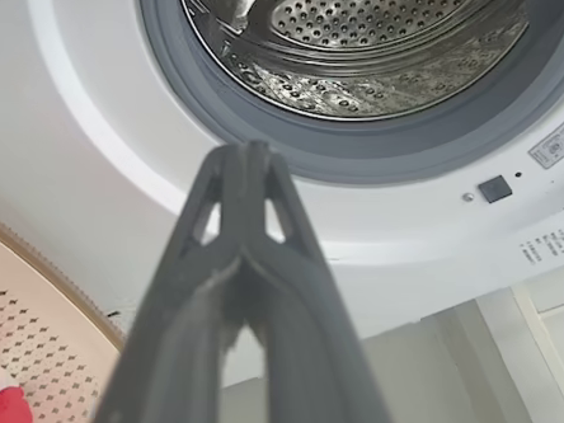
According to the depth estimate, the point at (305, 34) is 85.2 centimeters from the camera.
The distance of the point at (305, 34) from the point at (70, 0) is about 45.7 centimeters.
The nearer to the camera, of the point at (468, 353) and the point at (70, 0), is the point at (70, 0).
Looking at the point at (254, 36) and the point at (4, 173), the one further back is the point at (254, 36).
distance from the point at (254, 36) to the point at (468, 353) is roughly 133.9 centimeters
